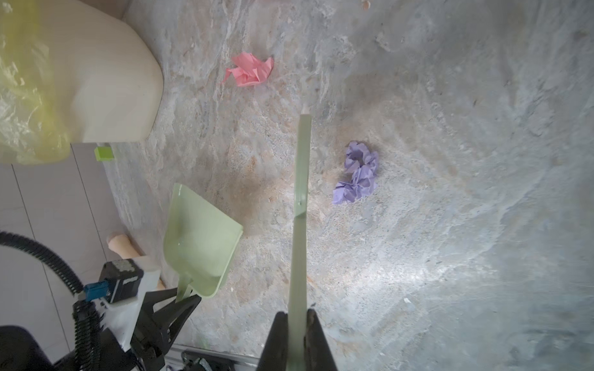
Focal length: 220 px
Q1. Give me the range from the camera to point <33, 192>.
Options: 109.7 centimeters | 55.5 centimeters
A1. 55.5 centimeters

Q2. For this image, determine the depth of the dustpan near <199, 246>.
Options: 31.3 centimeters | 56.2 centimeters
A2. 31.3 centimeters

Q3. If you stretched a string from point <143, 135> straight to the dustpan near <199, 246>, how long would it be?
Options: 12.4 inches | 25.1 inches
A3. 12.4 inches

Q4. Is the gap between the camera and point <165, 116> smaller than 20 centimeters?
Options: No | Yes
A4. No

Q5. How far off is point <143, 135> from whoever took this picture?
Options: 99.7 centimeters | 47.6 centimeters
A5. 47.6 centimeters

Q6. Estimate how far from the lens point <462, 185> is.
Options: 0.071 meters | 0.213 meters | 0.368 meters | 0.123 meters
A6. 0.213 meters

